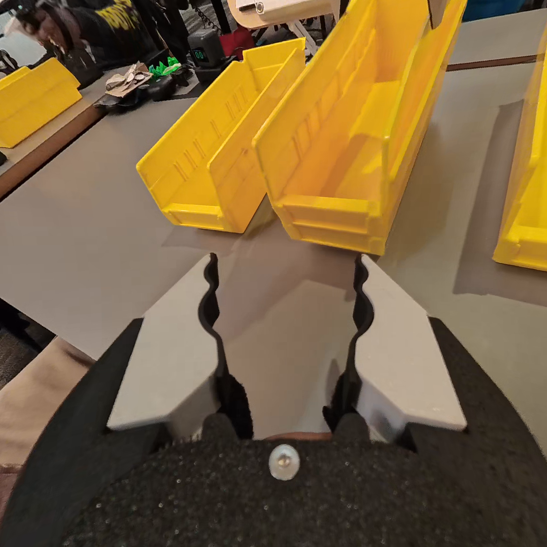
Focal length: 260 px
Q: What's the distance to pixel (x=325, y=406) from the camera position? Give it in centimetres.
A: About 19.8 centimetres.
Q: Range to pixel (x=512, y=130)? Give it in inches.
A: About 11.5 inches.
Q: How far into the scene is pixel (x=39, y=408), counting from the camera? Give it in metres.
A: About 0.336 metres.
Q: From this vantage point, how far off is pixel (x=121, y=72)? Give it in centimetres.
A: About 94.0 centimetres.
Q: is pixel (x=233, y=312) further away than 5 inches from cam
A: Yep.
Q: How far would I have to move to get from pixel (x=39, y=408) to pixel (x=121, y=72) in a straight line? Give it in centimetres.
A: About 105.5 centimetres.
